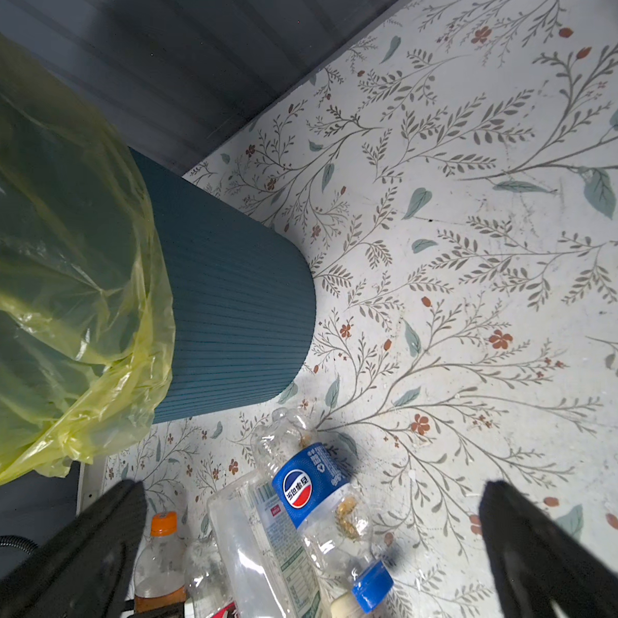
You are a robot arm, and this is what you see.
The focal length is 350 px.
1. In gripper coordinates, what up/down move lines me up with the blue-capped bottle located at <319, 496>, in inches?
Down by 7in.
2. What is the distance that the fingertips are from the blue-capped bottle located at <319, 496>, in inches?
Roughly 8in.
